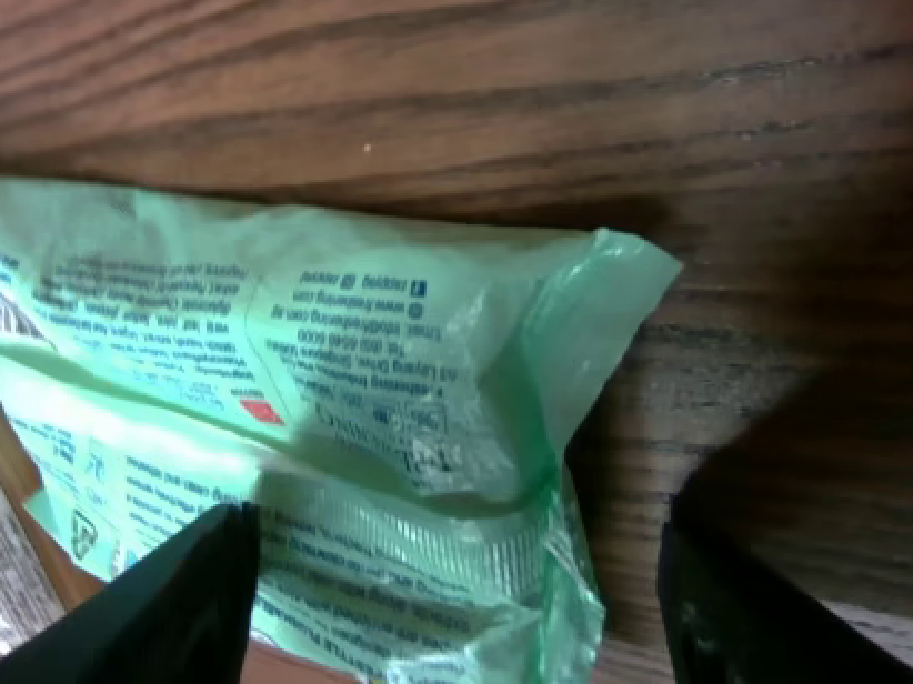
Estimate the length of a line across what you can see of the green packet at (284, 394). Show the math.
Real size ≈ 6.4 cm
Edges: (258, 639), (304, 207)
Apparent size = √((304 − 258)² + (639 − 207)²) = 434 px
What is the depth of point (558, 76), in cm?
7.8
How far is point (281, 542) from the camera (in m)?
0.097
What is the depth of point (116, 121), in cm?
11.5
